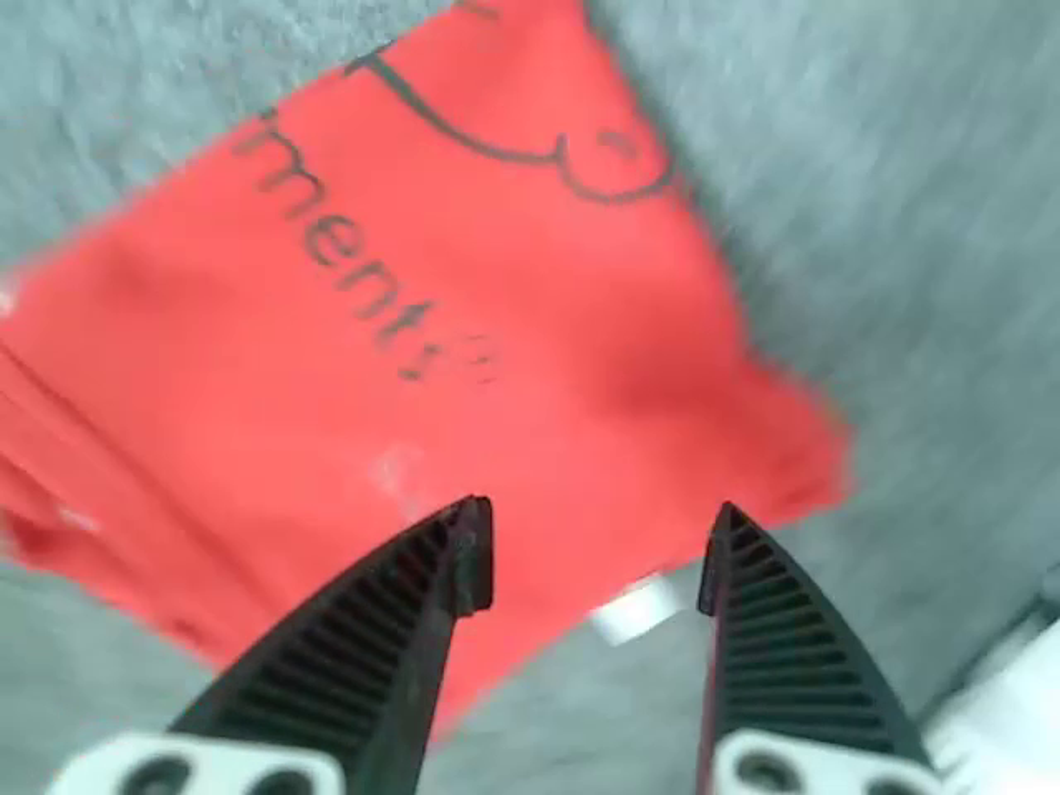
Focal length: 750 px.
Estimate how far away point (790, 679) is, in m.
0.088
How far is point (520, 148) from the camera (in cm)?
19.1
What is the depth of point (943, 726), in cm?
22.2
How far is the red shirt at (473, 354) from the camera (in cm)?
21.2
